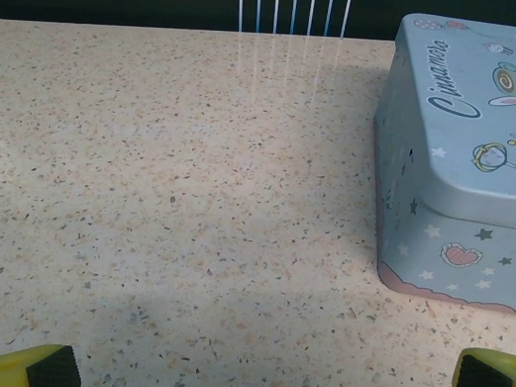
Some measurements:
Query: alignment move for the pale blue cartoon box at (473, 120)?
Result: Move 92 millimeters to the right and 38 millimeters up.
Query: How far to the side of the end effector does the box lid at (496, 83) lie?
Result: It's 117 millimeters to the right.
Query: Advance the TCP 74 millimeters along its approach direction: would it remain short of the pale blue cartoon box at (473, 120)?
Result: Yes
